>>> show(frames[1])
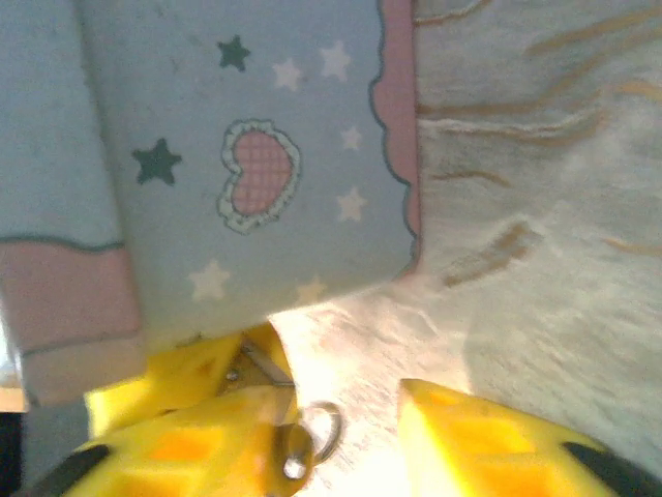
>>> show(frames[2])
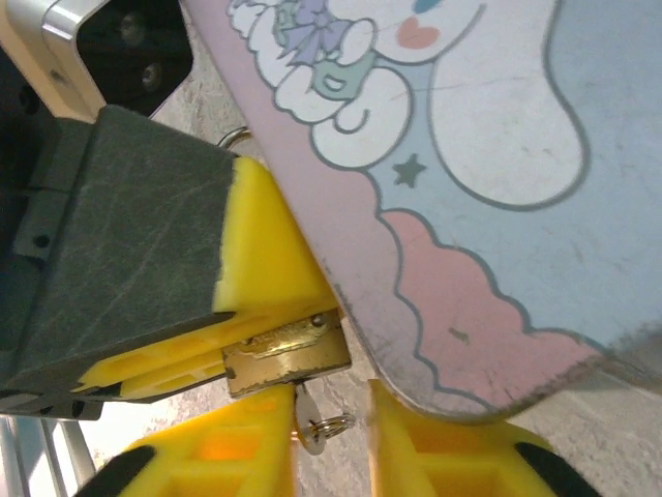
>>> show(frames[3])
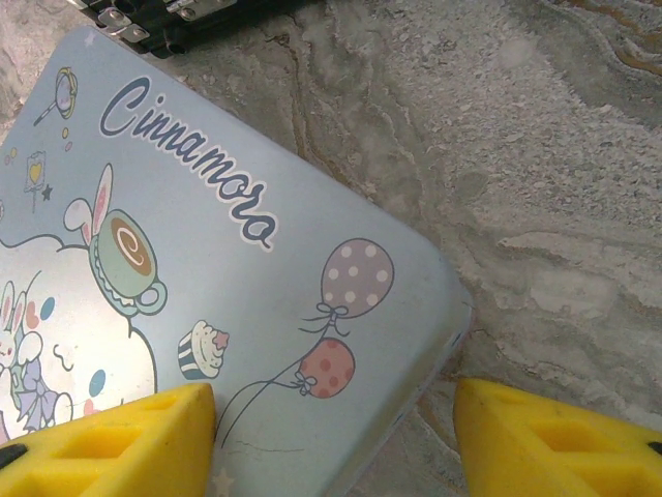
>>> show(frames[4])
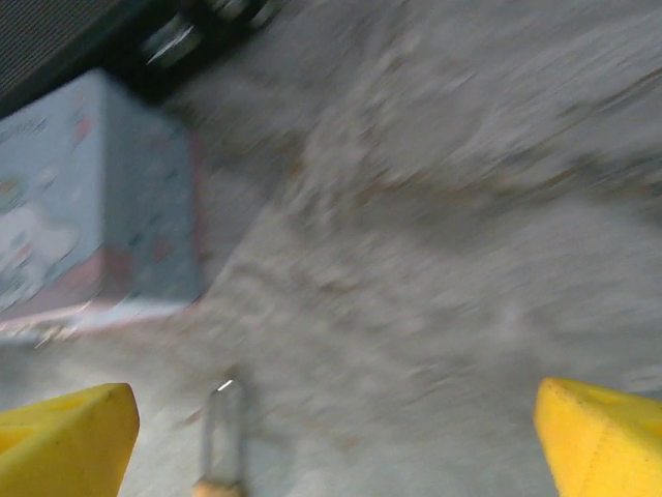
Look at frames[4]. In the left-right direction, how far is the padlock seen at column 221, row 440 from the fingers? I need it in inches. 2.6 inches left
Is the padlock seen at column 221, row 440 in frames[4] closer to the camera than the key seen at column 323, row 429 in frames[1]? no
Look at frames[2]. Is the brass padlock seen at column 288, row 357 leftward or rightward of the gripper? left
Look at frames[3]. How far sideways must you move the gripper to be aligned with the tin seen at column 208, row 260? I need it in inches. 1.2 inches left
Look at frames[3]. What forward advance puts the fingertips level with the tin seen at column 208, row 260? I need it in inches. approximately 0.7 inches
